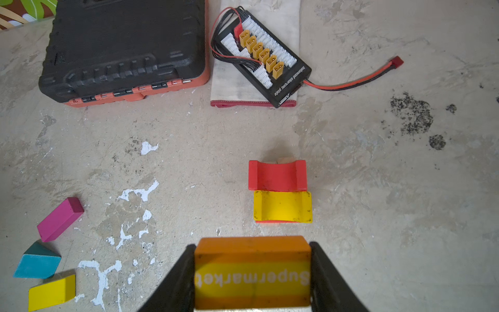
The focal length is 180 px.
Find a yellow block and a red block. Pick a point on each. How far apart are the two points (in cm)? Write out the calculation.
Yellow block: at (281, 206), depth ≈ 18.8 cm
Red block: at (283, 177), depth ≈ 19.5 cm
Offset across the image ≈ 2.9 cm
Depth offset = 19.5 − 18.8 = 0.7 cm
Distance = √(offset across the image² + depth offset²) = √(2.9² + 0.7²) = 3.0 cm
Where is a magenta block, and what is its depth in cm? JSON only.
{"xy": [68, 211], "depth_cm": 26.4}
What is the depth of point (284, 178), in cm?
19.4
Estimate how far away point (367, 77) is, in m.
0.249
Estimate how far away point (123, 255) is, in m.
0.251
